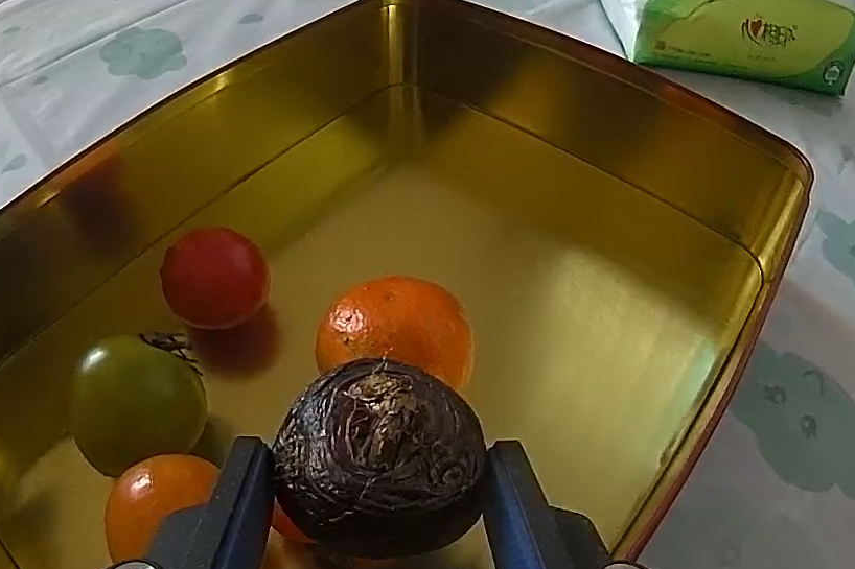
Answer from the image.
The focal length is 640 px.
Someone behind the camera has a finger on the dark brown fruit @ [379, 455]. Should I tell them to slide it right or left to reach the green tomato @ [136, 399]?
Answer: left
If the goal is to get the green tomato @ [136, 399] farther from the photo's vertical midline, should I tap its right or left side?
Answer: right
